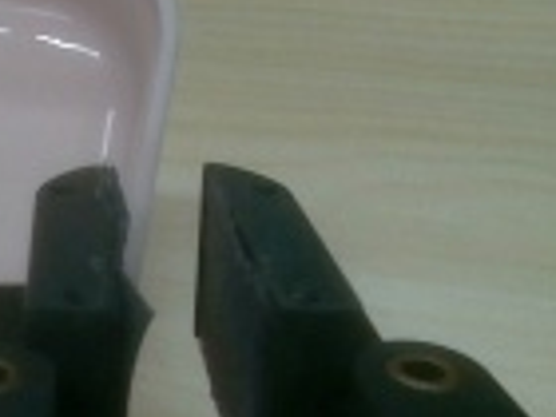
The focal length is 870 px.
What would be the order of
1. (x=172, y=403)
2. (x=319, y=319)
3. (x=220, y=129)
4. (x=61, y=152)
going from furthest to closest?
(x=220, y=129) > (x=172, y=403) > (x=61, y=152) > (x=319, y=319)

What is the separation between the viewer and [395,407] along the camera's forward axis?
7.0 centimetres

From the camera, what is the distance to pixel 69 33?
0.584 feet

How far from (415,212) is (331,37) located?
53 mm

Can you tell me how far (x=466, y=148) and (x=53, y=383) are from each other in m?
0.19

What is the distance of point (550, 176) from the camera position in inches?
9.64

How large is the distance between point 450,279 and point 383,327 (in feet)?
0.07

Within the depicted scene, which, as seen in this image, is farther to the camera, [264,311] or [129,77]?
[129,77]

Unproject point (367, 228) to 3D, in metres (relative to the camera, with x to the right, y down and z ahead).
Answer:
(0.021, 0.005, 0.233)

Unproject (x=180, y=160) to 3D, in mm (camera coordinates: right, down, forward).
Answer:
(-26, -13, 230)

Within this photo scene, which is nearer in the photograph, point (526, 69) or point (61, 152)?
point (61, 152)

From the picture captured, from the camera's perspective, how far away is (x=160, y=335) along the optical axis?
21.6cm

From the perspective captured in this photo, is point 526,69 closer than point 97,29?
No

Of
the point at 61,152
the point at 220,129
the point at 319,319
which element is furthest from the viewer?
the point at 220,129

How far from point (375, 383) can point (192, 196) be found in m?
0.16

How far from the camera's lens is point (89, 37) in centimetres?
17.8

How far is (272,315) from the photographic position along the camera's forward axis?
7.8 centimetres

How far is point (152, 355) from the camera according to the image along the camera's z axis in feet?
0.70

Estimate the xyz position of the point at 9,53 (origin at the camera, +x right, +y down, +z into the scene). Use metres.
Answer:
(-0.057, -0.033, 0.177)

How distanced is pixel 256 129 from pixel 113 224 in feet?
0.48

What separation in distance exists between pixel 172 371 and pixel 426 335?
6.3 cm

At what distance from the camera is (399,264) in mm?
232

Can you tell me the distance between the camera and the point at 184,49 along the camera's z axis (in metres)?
0.24
